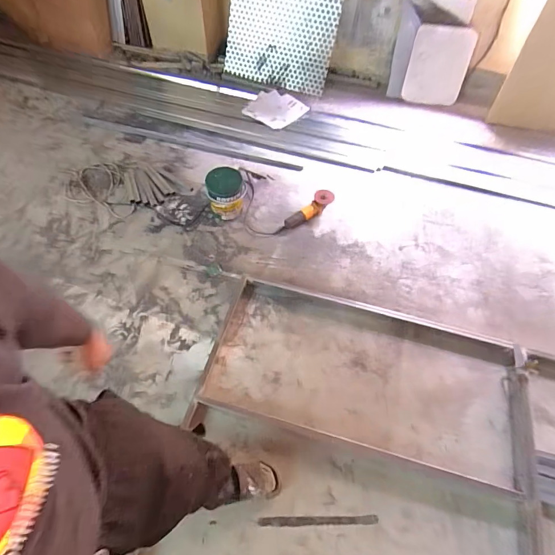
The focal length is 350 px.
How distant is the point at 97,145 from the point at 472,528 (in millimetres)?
2287

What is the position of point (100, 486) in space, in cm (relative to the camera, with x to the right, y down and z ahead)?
(-21.6, 25.6, 43.3)

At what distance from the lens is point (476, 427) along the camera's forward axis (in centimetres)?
125.2

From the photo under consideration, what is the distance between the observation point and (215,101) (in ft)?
6.713

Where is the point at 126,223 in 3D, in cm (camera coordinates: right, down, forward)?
(-70.3, -25.0, 163.9)

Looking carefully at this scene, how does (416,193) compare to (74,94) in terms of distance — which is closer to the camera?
(416,193)

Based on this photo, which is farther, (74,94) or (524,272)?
(74,94)

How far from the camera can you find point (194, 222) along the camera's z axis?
168.5 cm

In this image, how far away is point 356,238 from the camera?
1665 mm

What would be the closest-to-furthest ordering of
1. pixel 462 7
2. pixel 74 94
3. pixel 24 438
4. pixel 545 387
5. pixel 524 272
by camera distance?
pixel 24 438
pixel 545 387
pixel 524 272
pixel 462 7
pixel 74 94

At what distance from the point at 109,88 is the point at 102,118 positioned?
0.250 meters

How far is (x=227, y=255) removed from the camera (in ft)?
5.309

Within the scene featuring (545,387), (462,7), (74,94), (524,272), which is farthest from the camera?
(74,94)

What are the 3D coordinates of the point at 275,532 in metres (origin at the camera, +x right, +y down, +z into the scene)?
(-0.005, 0.794, 1.103)

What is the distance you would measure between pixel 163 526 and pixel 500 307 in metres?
1.445

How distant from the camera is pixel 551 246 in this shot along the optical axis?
5.223ft

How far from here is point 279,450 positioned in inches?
47.87

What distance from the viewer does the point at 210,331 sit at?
1.422 meters

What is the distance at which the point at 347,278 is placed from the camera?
1577mm

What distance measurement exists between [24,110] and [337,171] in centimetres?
176.5

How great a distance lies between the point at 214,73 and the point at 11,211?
1.400 meters

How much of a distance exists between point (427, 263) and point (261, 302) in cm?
76.9
